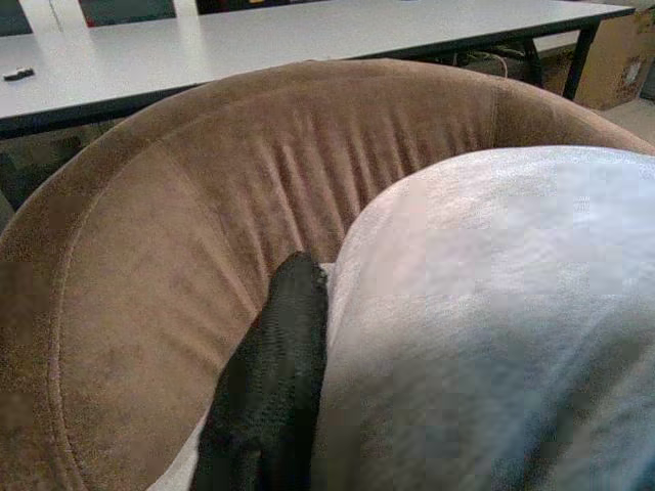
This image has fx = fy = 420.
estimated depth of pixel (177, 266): 17.5 in.
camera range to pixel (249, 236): 20.4 in.
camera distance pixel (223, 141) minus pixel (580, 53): -19.7 in.
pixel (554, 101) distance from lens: 23.6 in.
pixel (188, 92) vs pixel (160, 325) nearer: Pixel (160, 325).
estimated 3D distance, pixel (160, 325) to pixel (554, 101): 23.6 in.
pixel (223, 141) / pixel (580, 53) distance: 37.5 in.
